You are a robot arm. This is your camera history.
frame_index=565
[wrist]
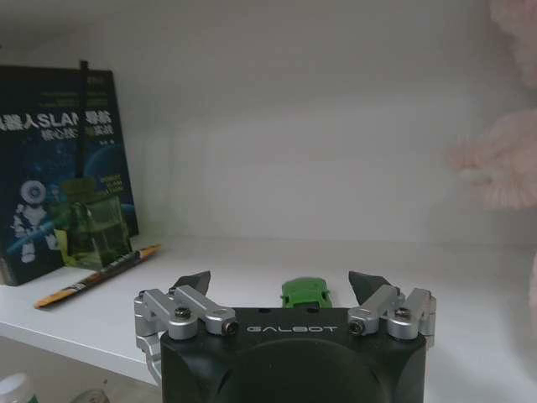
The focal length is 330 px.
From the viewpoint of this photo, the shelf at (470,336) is 0.22 meters away.
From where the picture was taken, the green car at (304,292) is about 0.25 meters away.
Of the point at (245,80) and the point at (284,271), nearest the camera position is the point at (284,271).
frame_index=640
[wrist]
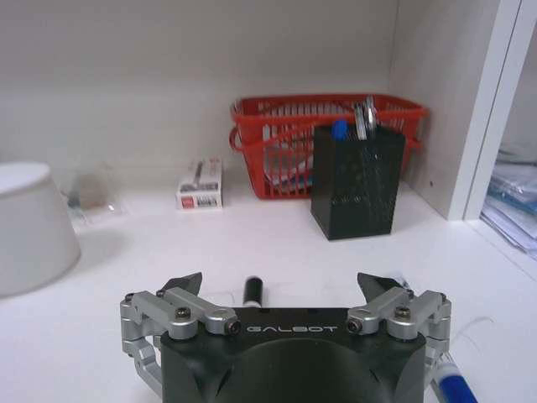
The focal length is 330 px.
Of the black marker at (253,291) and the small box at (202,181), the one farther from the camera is the small box.
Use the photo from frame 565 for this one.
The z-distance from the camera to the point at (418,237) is 0.36 meters.
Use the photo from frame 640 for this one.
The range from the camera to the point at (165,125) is 0.56 meters.
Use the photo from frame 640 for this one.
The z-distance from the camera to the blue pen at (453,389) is 0.18 meters.
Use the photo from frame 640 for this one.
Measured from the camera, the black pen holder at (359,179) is 0.32 meters away.
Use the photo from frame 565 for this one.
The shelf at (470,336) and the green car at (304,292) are 0.11 meters apart.
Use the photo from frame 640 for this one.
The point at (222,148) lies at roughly 0.58 meters from the camera.
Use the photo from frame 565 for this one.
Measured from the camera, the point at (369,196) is 0.37 meters away.
